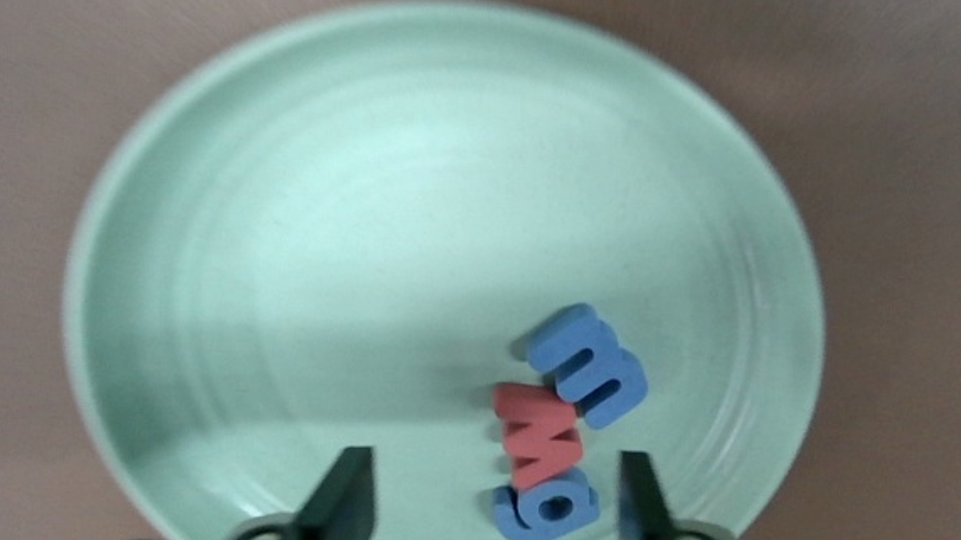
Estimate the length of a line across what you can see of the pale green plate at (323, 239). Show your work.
Real span ≈ 19.7 cm
Edges: (119, 151), (777, 487)
Span in the image = sqrt((777 - 119)^2 + (487 - 151)^2) = 739 px
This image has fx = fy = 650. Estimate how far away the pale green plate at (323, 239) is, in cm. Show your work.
Depth = focal length * real span / span in the image = 650 * 19.7 / 739 = 17.3 cm
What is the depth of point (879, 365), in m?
0.209
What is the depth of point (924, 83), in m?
0.174
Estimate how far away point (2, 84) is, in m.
0.167
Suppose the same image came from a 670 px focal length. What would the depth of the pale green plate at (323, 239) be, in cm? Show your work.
Depth = focal length * real span / span in the image = 670 * 19.7 / 739 = 17.9 cm
